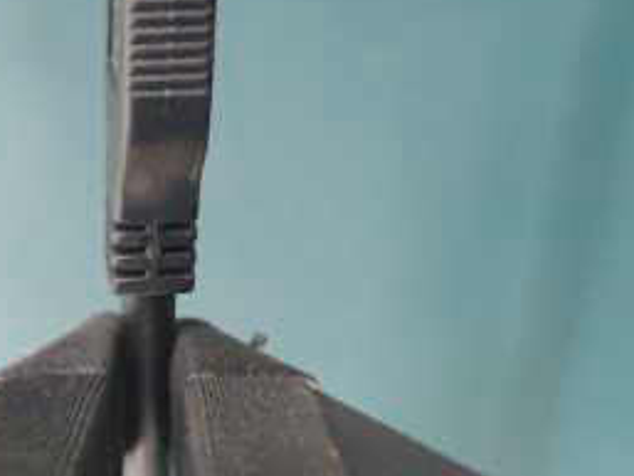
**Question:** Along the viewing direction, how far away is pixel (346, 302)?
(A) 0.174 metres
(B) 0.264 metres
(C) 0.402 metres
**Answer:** C

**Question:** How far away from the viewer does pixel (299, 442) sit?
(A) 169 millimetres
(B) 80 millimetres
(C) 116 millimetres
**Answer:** C

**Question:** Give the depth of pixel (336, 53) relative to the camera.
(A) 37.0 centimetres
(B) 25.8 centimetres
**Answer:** A

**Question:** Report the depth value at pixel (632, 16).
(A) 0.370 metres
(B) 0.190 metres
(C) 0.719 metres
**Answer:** A

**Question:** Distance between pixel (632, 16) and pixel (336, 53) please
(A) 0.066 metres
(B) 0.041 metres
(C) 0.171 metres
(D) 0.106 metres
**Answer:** A

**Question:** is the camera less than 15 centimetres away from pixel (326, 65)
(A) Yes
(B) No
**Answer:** B

